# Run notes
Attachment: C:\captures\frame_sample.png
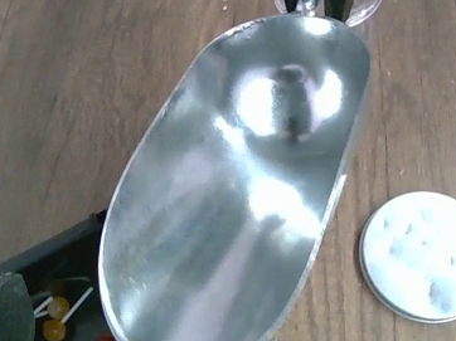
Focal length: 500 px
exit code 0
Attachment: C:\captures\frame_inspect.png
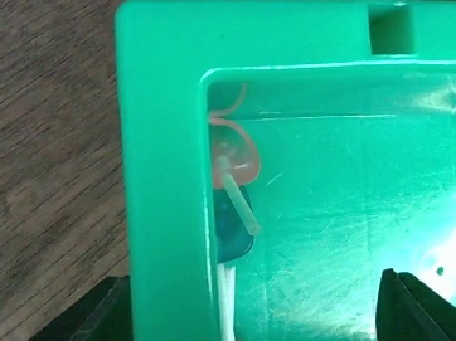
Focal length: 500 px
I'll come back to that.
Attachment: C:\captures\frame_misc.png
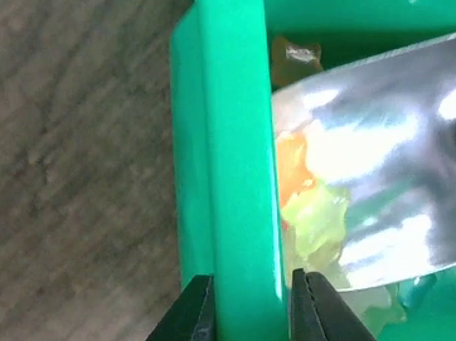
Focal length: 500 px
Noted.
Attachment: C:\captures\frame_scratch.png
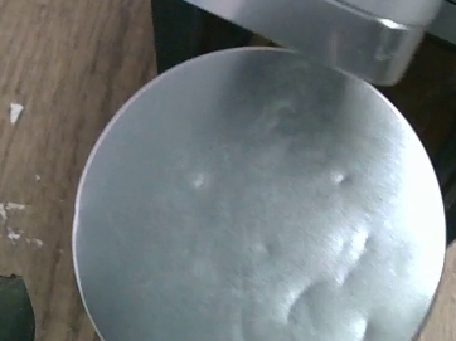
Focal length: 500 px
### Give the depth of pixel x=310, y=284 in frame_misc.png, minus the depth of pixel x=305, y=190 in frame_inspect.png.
-5.5 centimetres

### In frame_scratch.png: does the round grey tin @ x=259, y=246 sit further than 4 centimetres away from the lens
yes

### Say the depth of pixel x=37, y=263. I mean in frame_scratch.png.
18.2 centimetres

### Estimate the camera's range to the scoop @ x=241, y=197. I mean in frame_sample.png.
14.2 centimetres

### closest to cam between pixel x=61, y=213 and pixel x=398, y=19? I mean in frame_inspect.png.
pixel x=398, y=19

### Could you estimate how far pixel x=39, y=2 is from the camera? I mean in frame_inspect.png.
12.9 centimetres

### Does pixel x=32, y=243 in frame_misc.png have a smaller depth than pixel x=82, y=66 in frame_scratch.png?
yes

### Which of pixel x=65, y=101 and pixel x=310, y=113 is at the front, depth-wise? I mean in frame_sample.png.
pixel x=310, y=113

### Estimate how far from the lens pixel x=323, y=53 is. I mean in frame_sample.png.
15.6 centimetres

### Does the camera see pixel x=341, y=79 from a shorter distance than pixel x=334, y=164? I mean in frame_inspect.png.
yes

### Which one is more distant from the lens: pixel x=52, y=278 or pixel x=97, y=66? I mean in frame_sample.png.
pixel x=97, y=66

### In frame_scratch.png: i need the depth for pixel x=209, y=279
10.8 centimetres

